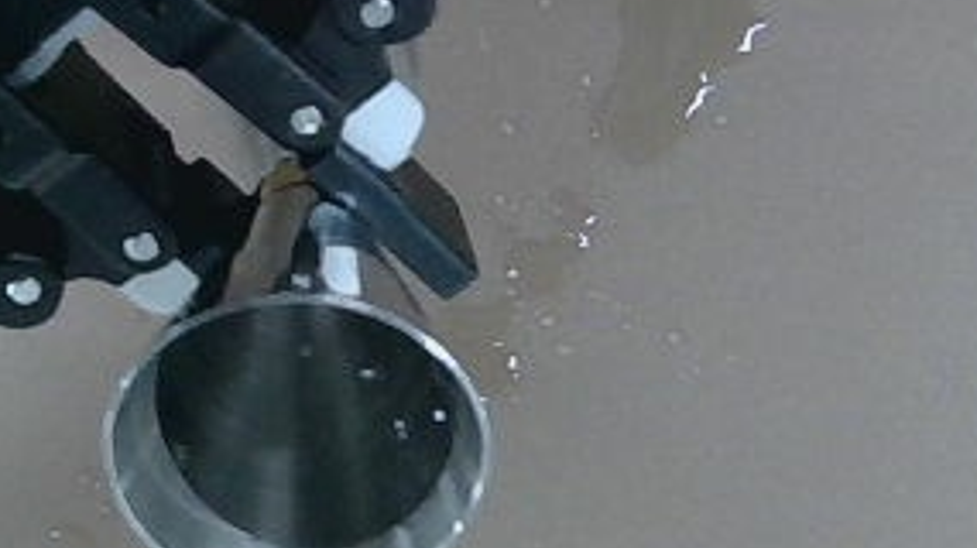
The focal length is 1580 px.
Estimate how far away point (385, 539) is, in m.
0.213
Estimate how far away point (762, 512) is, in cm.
40.7
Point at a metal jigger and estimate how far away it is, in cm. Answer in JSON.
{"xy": [296, 443], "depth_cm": 21.3}
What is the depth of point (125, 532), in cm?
43.2
